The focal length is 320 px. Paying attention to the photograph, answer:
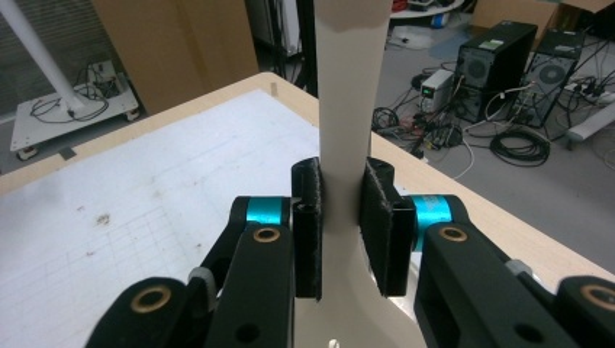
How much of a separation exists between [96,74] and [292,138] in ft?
6.750

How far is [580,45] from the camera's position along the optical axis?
127.0 centimetres

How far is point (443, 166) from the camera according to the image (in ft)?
4.393

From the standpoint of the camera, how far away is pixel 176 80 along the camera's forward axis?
1.822 meters

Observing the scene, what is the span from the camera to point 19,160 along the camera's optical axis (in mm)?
1689

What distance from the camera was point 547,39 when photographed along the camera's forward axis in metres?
1.352

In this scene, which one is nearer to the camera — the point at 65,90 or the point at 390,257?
the point at 390,257

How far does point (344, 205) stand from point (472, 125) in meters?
1.617

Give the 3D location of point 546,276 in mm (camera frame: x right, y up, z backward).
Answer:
(242, -104, -317)

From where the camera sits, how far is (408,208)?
7.5 centimetres

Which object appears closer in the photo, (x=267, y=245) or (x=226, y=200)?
(x=267, y=245)

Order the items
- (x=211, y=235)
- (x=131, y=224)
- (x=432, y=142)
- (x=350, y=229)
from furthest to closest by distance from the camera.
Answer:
1. (x=432, y=142)
2. (x=131, y=224)
3. (x=211, y=235)
4. (x=350, y=229)

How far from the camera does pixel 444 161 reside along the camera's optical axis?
1357 mm

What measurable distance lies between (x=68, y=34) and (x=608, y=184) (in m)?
2.901

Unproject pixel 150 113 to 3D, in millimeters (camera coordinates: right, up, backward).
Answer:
(-935, 355, -1867)

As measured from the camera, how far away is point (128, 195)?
0.453 meters

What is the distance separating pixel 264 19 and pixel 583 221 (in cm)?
190.6
